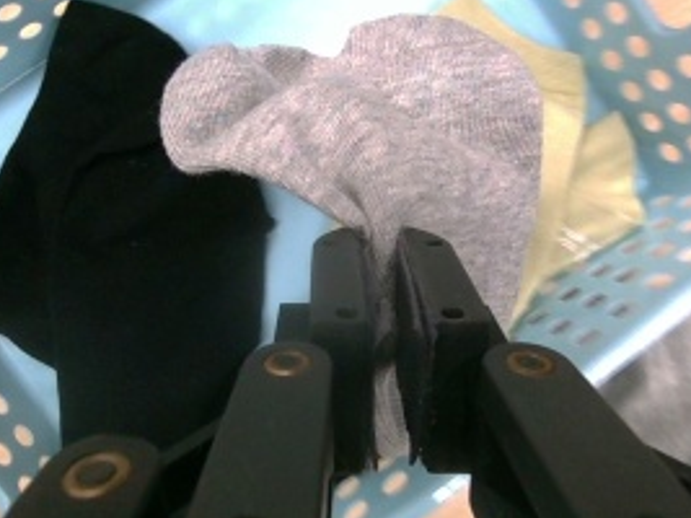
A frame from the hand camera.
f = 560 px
Straight-line distance, the black sock at [109, 278] to the pale yellow sock at [583, 172]? No need to be exact.
Answer: 19 cm
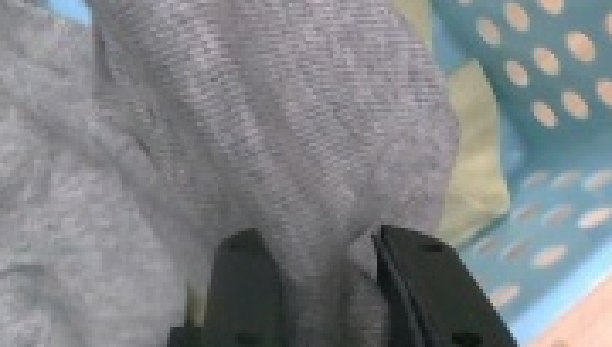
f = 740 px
Straight-line distance, the grey sock at [270, 90] to the spot at pixel [236, 321]? No need to be exact.
Answer: 4 cm
